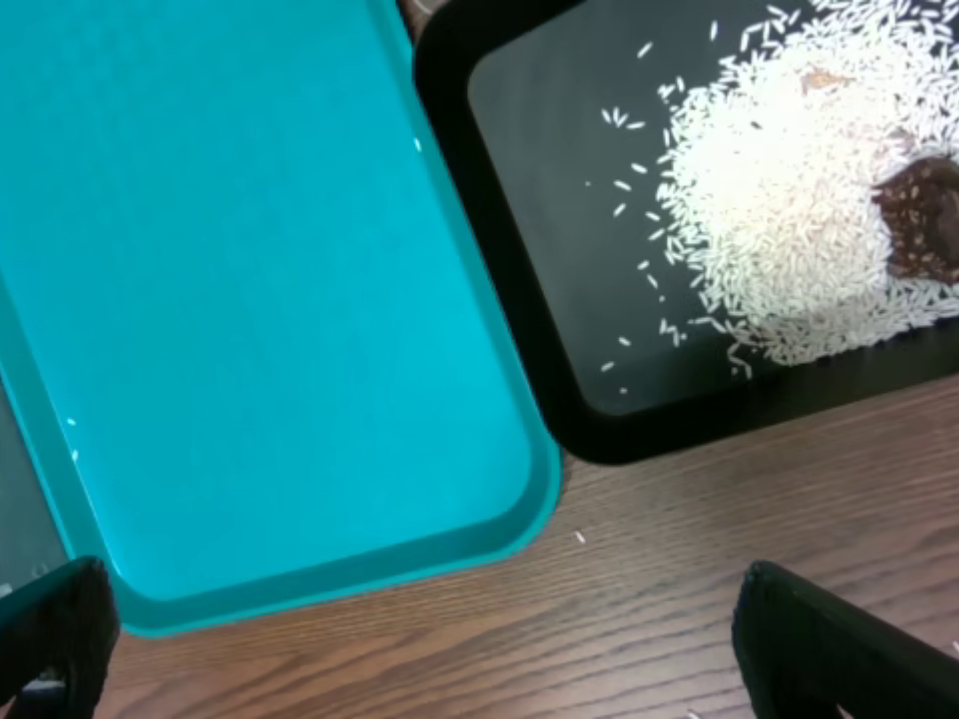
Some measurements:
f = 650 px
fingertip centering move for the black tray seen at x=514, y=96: right 1.5 inches, up 2.3 inches
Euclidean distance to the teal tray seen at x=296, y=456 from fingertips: 10.0 inches
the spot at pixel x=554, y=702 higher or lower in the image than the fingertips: lower
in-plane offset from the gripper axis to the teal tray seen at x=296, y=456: left 2.6 inches, down 4.6 inches
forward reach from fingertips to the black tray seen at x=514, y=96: 8.8 inches
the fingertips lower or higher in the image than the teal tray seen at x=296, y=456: lower
